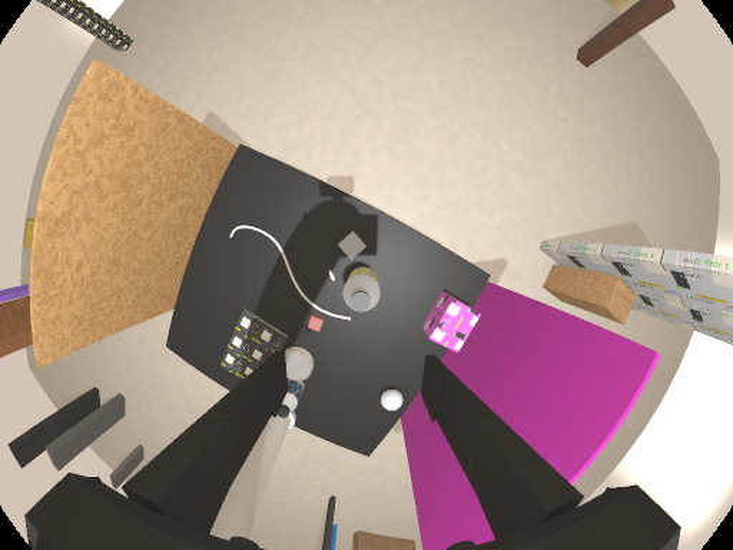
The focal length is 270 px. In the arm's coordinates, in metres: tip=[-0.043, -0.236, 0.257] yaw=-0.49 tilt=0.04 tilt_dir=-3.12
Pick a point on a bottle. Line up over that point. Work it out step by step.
Bottle: at (361, 285)
Going straight down, the gripper lands at: (363, 278)
Error right in the picture ~ -0.003 m
Error up in the picture ~ -0.009 m
Picture right, in the arm's axes = (cos(yaw), sin(yaw)) = (cos(-0.49), sin(-0.49)) = (0.882, -0.471)
Picture up, in the arm's axes = (-sin(yaw), cos(yaw)) = (0.471, 0.882)
Move = error right * picture right + error up * picture up = -0.003 * (0.882, -0.471) + (-0.009) * (0.471, 0.882) = (-0.007, -0.007) m
New position = tip + move = (-0.043, -0.236) + (-0.007, -0.007) = (-0.050, -0.243) m
Distance to move = sqrt((-0.007)**2 + (-0.007)**2) = 0.010 m
Lined up already (within 0.02 m)? 0.010 < 0.02, so yes
